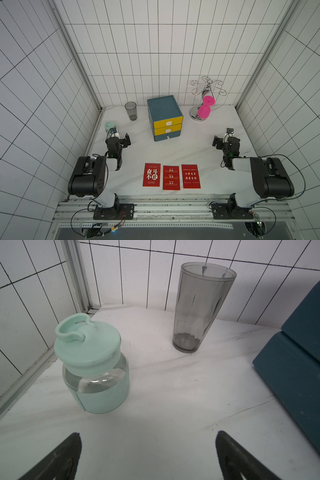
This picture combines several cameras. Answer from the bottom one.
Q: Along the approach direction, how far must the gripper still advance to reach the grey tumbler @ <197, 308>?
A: 15.9 centimetres.
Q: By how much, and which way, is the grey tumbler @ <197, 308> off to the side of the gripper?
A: Right by 8.3 centimetres.
